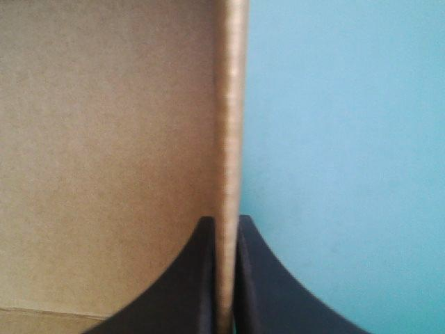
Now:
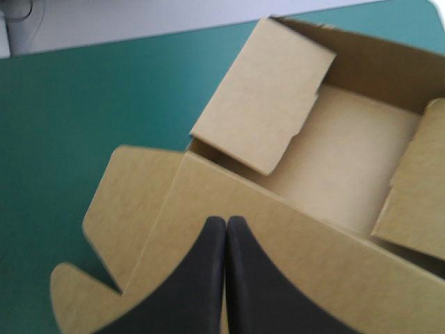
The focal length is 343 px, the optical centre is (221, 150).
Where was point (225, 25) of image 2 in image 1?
out of view
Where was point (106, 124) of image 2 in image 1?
out of view
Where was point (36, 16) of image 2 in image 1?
out of view
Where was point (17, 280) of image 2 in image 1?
out of view
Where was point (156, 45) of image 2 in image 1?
out of view
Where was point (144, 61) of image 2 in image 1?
out of view
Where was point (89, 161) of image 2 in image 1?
out of view
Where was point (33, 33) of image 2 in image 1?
out of view
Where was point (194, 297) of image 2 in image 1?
on the gripper
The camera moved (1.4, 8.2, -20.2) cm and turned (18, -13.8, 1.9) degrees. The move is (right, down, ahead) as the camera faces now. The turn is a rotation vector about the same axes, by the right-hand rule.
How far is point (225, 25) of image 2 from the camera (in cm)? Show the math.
Match in image 1: out of view, so can't triangulate
Depth by eye ≈ 54.8 cm
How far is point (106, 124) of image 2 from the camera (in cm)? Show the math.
Match in image 1: out of view, so can't triangulate
Depth by eye ≈ 52.3 cm
